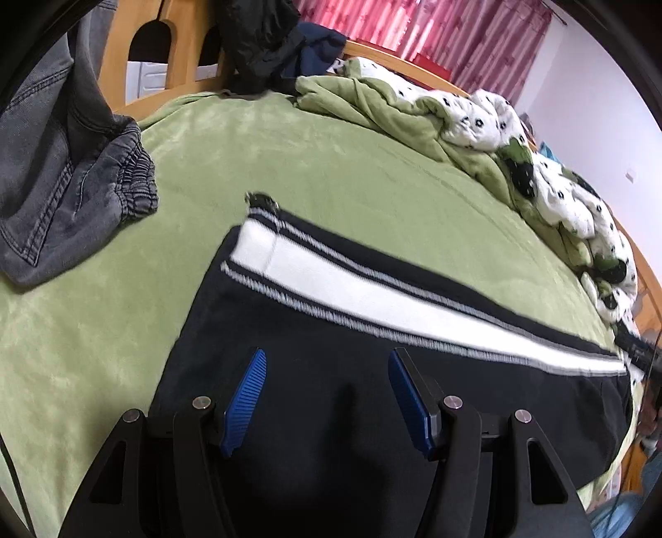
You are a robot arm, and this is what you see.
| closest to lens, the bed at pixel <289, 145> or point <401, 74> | the bed at pixel <289, 145> |
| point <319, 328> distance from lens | 16.3 centimetres |
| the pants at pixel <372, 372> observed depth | 15.7 centimetres |
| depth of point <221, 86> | 51.0 centimetres |
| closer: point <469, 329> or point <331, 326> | point <331, 326> |
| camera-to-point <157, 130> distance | 28.8 centimetres |
